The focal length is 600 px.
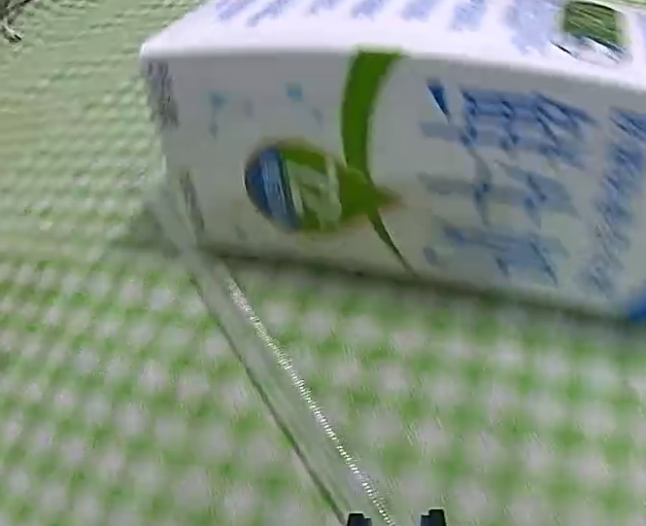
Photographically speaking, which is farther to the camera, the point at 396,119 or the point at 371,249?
the point at 371,249

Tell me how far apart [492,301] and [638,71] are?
0.081 meters

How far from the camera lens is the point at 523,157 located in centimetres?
13.2

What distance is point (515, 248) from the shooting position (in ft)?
0.492

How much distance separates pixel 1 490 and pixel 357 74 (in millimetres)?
146

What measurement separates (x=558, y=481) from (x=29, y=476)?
14.2 cm

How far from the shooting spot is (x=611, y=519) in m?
0.117

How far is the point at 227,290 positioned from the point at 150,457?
2.36 inches

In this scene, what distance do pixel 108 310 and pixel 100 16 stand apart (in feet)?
1.180

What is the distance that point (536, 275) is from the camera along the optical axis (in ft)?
0.503

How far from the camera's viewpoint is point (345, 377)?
15.8 centimetres

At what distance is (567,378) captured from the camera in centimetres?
14.7

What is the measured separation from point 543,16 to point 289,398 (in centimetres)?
12.0

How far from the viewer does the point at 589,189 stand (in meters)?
0.131

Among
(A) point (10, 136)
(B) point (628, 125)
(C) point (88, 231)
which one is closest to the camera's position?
(B) point (628, 125)

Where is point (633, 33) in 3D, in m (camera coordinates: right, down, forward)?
(0.075, -0.062, 0.129)

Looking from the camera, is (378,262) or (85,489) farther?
(378,262)

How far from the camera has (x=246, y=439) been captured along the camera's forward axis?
0.148 meters

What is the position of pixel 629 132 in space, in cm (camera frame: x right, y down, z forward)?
(6.6, -3.1, 11.7)

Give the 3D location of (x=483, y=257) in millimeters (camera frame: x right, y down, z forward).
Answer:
(42, -2, 156)

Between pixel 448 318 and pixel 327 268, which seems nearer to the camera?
pixel 448 318

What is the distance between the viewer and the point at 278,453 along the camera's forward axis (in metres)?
0.144

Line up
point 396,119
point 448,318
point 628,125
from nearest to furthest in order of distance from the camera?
point 628,125
point 396,119
point 448,318
